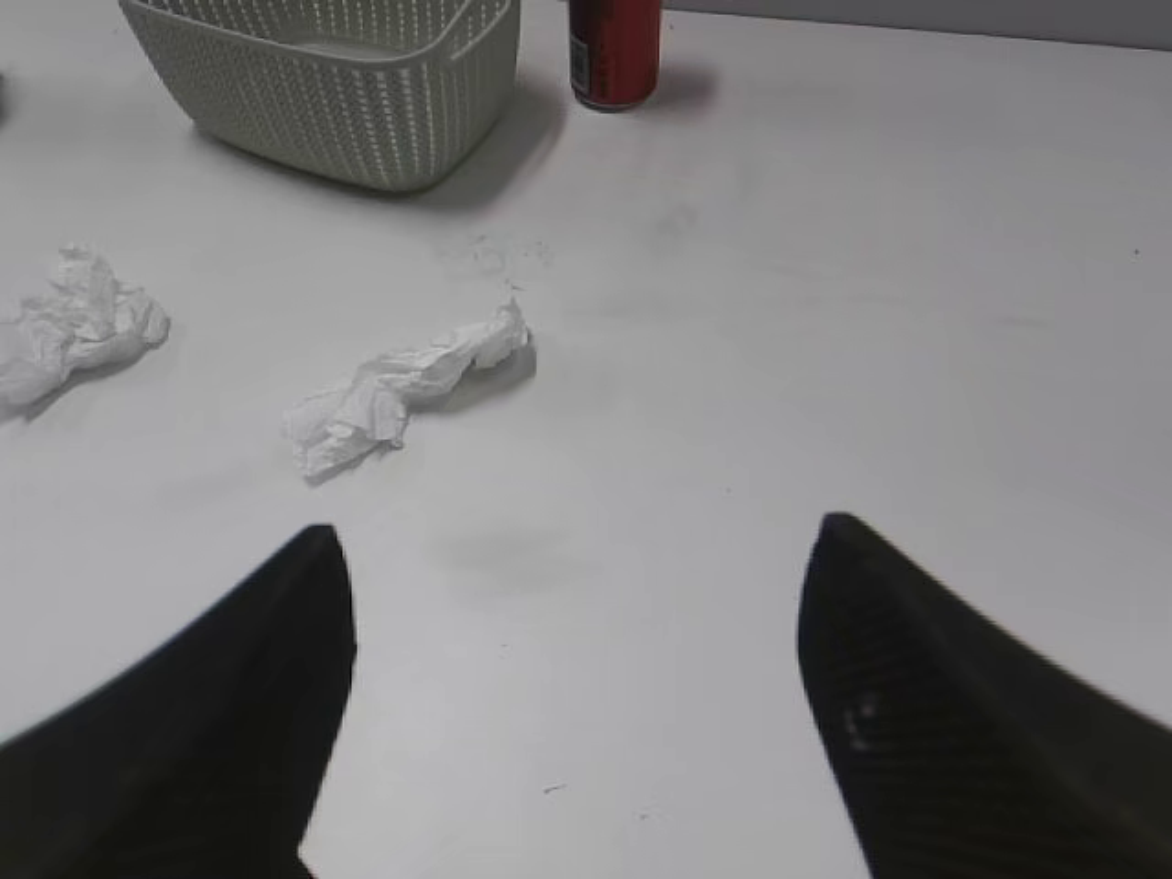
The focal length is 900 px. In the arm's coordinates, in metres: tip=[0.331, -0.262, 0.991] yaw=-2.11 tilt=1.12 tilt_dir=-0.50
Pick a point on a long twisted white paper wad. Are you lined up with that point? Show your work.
Long twisted white paper wad: at (409, 387)
Where the gripper would land, going straight down: below the picture
Gap right in the picture ≈ -0.085 m
Gap up in the picture ≈ 0.205 m
Picture right, in the arm's axes = (cos(yaw), sin(yaw)) = (cos(-2.11), sin(-2.11)) = (-0.513, -0.858)
Picture up, in the arm's axes = (-sin(yaw), cos(yaw)) = (0.858, -0.513)
Move = gap right × picture right + gap up × picture up = -0.085 × (-0.513, -0.858) + 0.205 × (0.858, -0.513) = (0.219, -0.032) m
Target = tip + move = (0.331, -0.262) + (0.219, -0.032) = (0.550, -0.294) m
Distance to move = √(0.219² + (-0.032)²) = 0.221 m
Lined up (within 0.02 m)? 0.221 ≥ 0.02, so no
